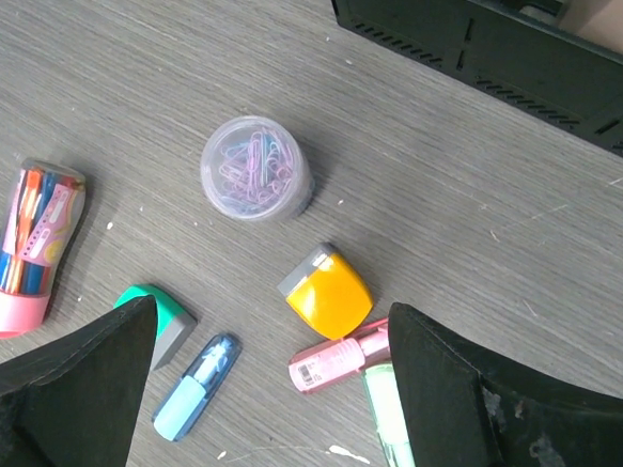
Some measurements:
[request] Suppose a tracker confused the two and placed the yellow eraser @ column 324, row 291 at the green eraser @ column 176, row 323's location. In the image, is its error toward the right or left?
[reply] left
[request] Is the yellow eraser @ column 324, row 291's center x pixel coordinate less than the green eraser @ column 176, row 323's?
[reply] no
